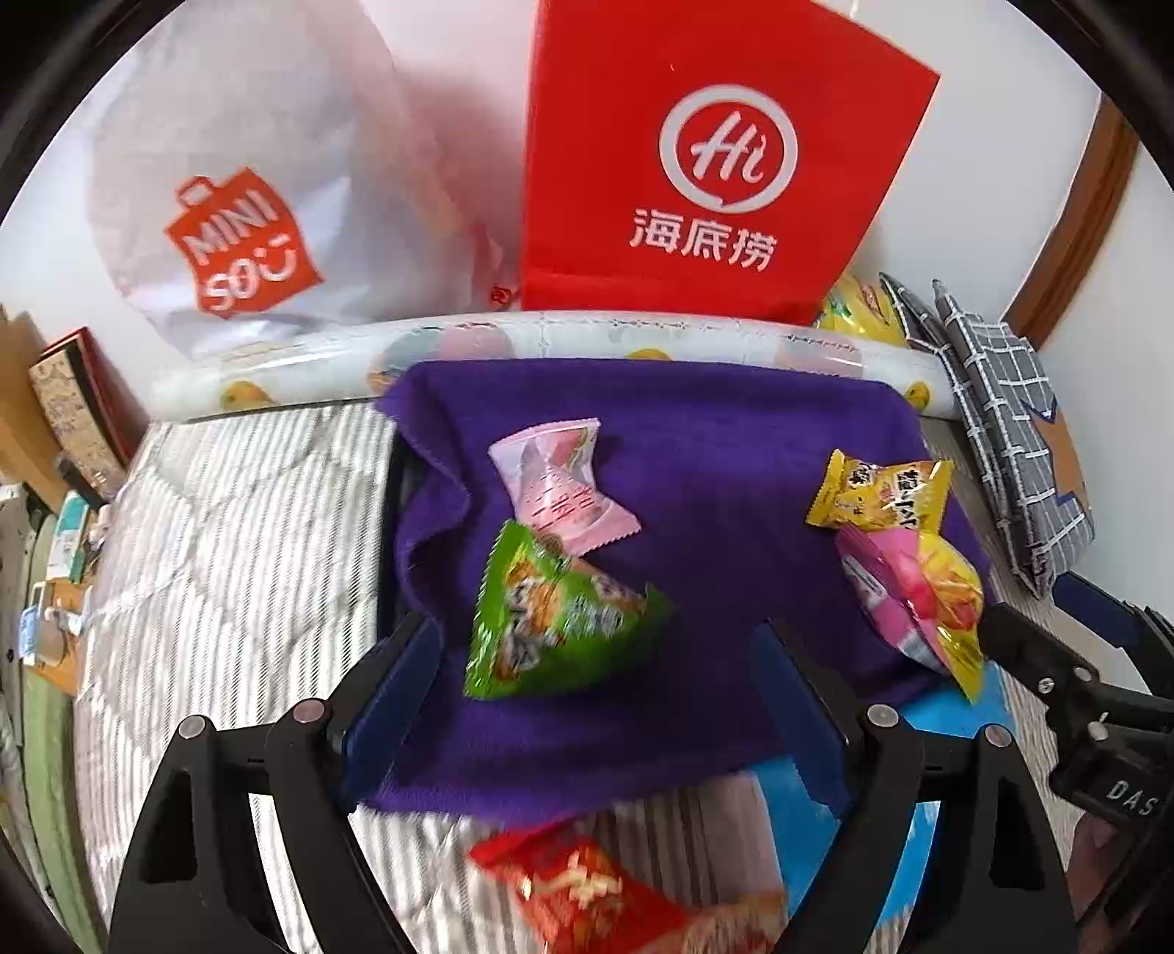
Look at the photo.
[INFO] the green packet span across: 0.060 m
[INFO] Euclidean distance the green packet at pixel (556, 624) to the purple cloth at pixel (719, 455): 0.153 m
